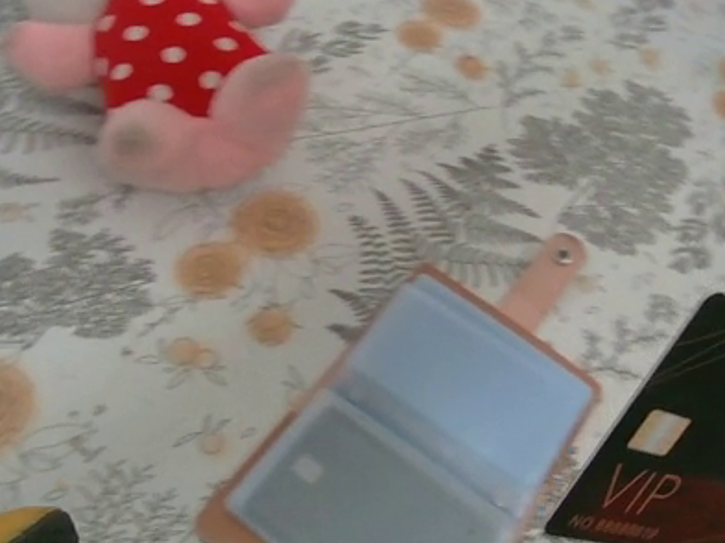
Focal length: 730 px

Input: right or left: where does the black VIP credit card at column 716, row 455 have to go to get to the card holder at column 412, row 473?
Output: left
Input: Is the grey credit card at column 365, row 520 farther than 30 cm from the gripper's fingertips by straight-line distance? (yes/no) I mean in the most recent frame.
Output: no
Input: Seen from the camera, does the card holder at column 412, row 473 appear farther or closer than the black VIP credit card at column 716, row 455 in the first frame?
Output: farther
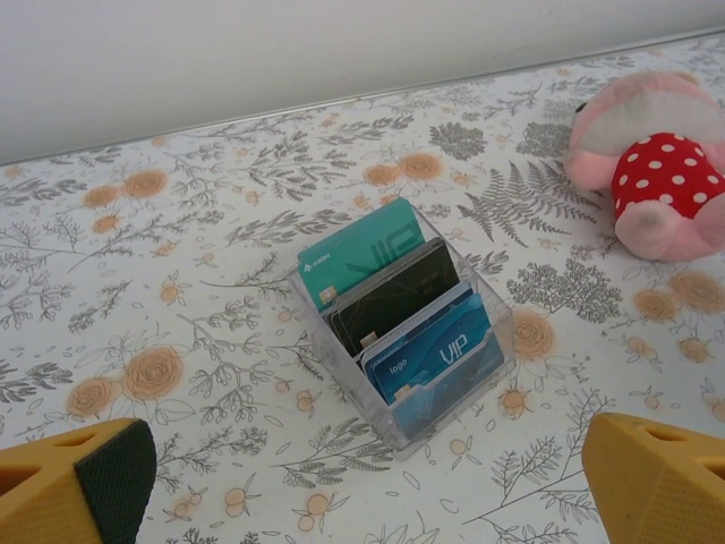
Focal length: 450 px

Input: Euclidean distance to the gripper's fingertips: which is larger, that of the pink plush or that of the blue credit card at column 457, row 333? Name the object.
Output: pink plush
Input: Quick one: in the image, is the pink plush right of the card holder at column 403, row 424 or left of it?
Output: right
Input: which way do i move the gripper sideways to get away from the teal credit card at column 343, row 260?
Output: right
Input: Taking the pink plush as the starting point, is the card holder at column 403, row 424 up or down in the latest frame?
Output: down
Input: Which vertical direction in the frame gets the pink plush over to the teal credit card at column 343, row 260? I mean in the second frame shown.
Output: down
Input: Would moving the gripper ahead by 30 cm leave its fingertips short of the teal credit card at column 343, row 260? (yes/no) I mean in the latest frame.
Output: no
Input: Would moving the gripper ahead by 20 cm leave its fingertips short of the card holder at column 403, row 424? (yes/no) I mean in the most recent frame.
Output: no
